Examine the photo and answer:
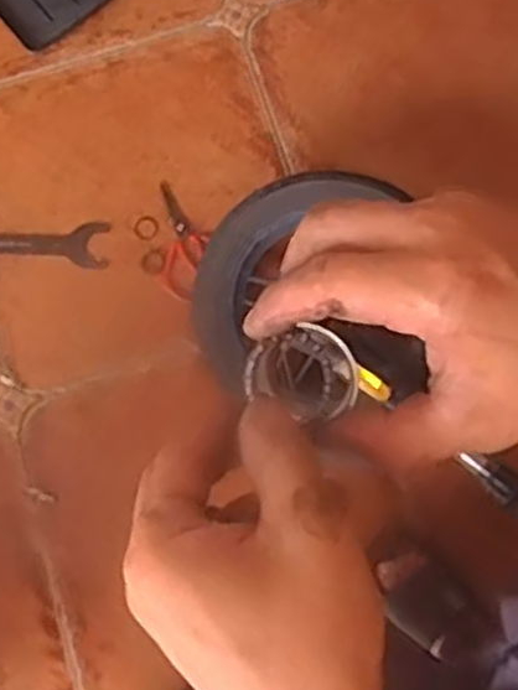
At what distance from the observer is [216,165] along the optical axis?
129.5 centimetres

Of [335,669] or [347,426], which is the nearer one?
[335,669]

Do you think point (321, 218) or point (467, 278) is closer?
point (467, 278)

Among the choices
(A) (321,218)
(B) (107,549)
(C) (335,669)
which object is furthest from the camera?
(B) (107,549)

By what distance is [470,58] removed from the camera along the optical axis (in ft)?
4.307

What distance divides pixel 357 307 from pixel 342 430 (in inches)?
2.01

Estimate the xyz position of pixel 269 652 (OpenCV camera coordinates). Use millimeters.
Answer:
(2, 88, 270)

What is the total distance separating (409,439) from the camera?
0.312m

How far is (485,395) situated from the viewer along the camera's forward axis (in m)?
0.303

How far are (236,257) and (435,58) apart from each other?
1.465 feet

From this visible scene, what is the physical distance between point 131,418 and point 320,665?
1.015 meters

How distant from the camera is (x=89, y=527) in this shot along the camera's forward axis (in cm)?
123.1

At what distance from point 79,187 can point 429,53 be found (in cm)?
55.9

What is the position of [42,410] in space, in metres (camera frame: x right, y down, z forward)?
(-0.306, 0.093, 1.232)

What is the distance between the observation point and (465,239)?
288mm

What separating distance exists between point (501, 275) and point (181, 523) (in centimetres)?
12.8

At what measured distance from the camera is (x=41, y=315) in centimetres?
125.2

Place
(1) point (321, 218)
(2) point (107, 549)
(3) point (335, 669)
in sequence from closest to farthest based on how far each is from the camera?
(3) point (335, 669) < (1) point (321, 218) < (2) point (107, 549)

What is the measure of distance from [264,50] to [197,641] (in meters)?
1.171

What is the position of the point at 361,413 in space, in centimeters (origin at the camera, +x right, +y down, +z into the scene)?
(3.5, 2.3, 32.4)

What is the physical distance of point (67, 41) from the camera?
128.5 centimetres

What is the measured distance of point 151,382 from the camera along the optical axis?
1279 millimetres
